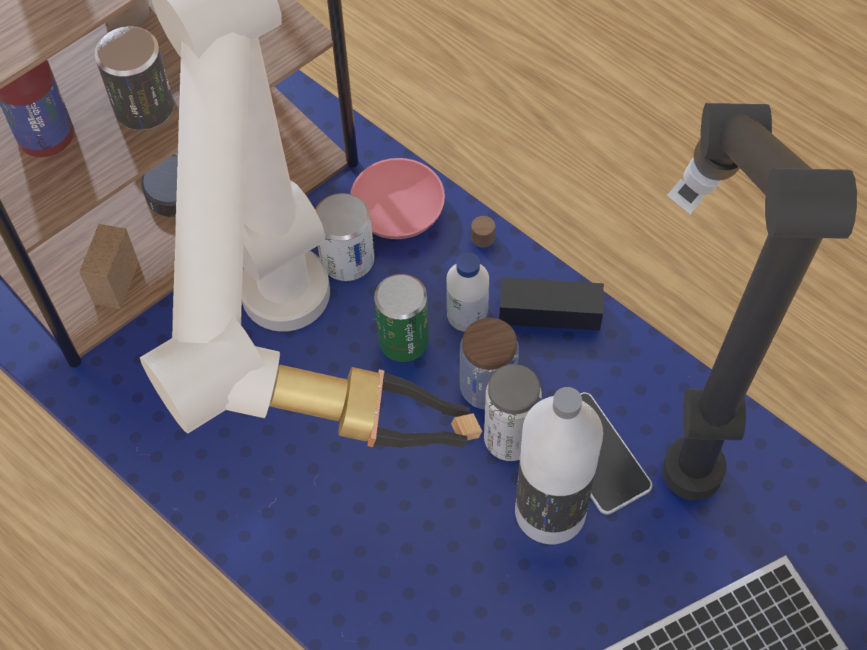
The depth of pixel (x=152, y=276) is 1.9 m.
The distance between the lens and the cylinder at (x=482, y=231) is 1.9 m.
When pixel (x=831, y=409) and the bottle at (x=467, y=292) are compared by distance to the camera, the closer is the bottle at (x=467, y=292).
Pixel (x=276, y=481) is at a depth of 1.8 m.
The z-distance from the camera to the block at (x=551, y=303) is 1.8 m.
